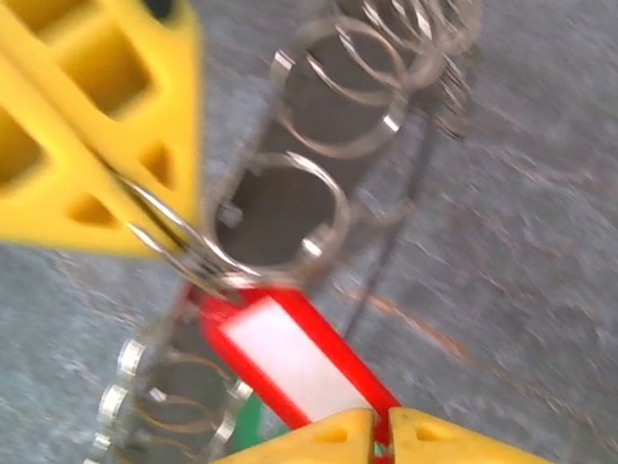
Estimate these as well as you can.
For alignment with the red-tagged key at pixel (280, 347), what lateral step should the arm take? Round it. left by 2 cm
